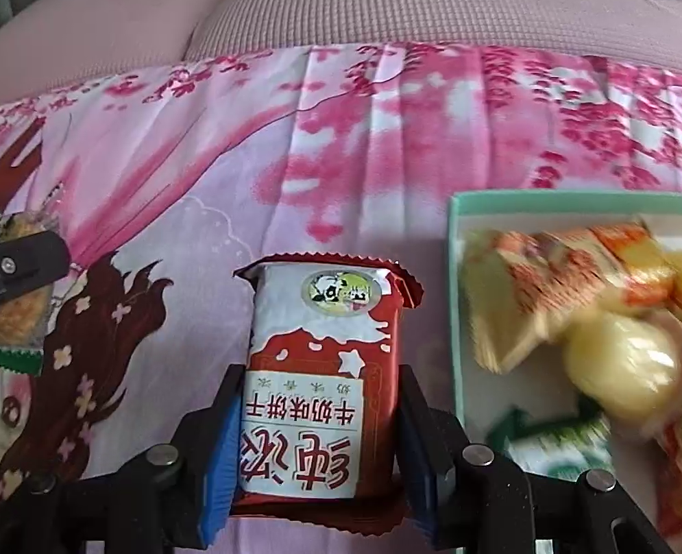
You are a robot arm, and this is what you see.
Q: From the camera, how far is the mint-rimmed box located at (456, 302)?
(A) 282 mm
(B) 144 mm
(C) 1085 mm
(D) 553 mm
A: B
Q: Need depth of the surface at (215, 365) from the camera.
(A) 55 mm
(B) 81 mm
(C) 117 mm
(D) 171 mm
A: D
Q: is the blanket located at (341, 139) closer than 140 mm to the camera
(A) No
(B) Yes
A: A
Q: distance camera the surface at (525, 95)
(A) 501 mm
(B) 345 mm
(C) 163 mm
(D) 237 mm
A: D
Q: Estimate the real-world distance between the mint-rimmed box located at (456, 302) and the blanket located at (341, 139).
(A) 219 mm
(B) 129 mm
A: B
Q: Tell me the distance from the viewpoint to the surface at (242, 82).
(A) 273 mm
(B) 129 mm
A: A
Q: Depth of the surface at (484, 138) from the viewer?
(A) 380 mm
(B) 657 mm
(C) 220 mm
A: C
